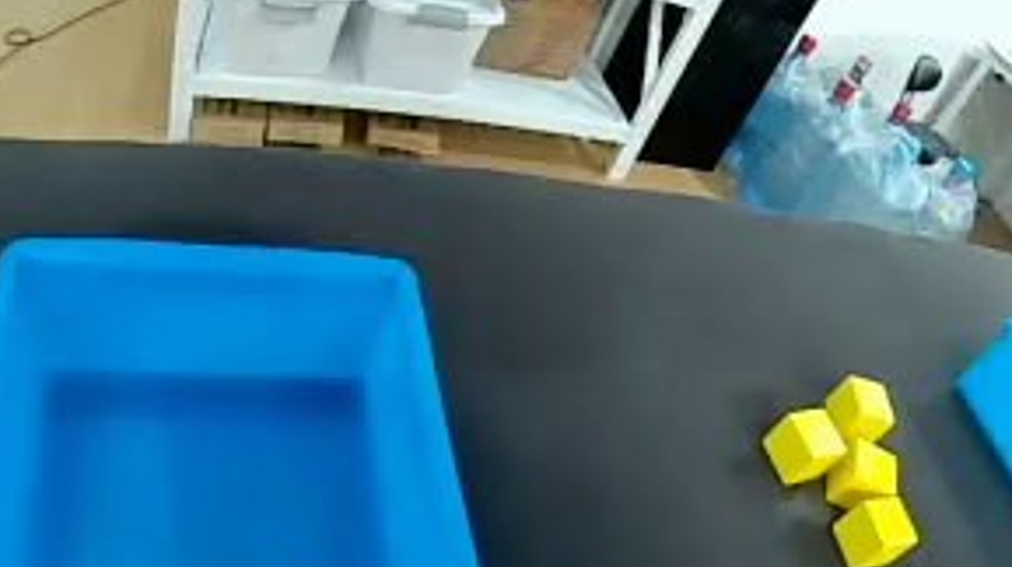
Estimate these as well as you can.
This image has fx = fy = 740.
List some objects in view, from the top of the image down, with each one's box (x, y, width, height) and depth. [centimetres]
1. plastic water bottle: [728, 35, 98, 168]; 190.4 cm
2. white metal shelf: [193, 52, 437, 92]; 178.4 cm
3. cardboard box: [189, 98, 77, 49]; 142.2 cm
4. yellow cube: [826, 374, 70, 67]; 42.4 cm
5. yellow cube: [763, 410, 81, 76]; 38.4 cm
6. yellow cube: [826, 438, 74, 70]; 38.8 cm

